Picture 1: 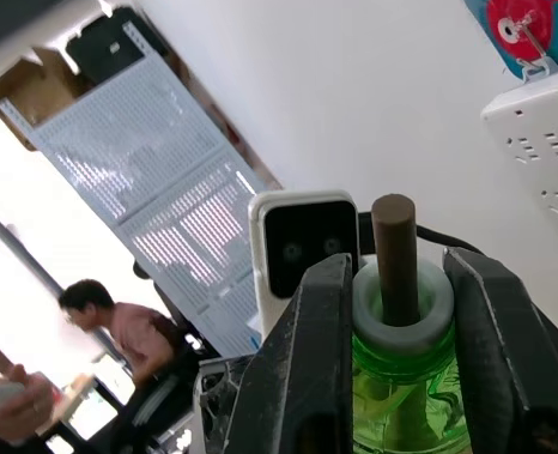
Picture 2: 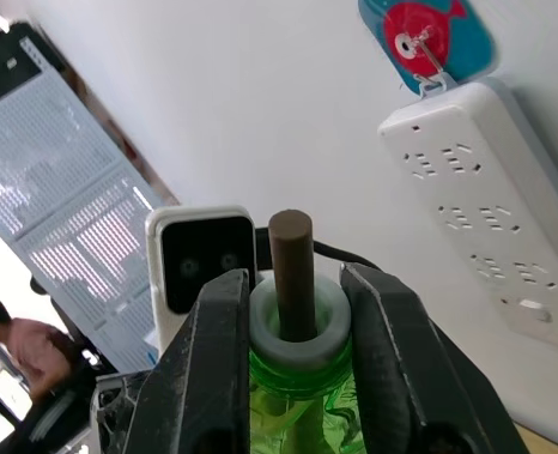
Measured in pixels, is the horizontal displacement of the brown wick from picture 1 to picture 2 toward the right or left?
left
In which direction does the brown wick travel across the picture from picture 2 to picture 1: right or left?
right
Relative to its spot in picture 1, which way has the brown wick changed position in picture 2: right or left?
left
